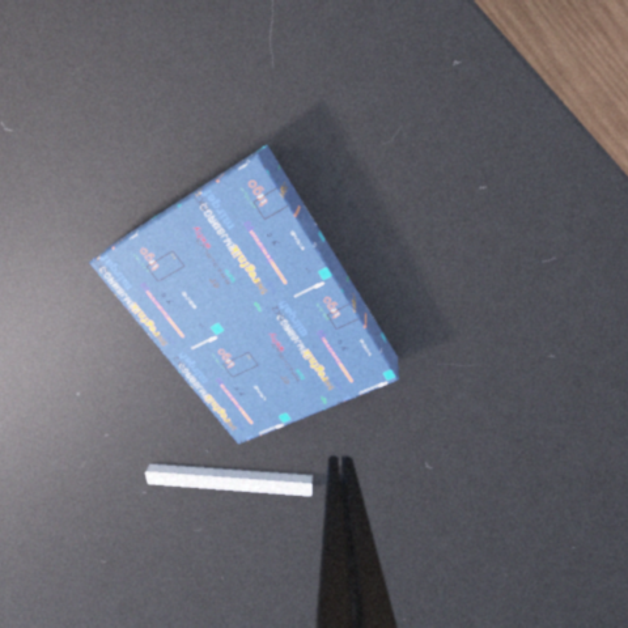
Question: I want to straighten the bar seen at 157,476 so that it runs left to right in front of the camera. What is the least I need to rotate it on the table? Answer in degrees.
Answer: about 1 degree

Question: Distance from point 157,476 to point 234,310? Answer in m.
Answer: about 0.15 meters

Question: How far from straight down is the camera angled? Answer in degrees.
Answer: about 29 degrees

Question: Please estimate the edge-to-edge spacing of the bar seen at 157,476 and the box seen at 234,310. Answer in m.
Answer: about 0.04 meters

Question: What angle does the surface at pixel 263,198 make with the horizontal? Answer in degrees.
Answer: about 0 degrees

